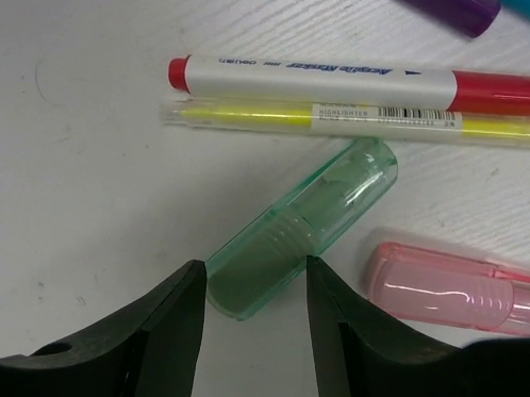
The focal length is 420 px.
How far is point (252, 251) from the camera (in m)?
0.153
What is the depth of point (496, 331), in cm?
15.5
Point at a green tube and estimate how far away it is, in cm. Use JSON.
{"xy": [260, 262], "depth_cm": 15.3}
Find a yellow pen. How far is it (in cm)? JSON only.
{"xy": [333, 119], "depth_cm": 14.6}
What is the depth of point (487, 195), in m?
0.149
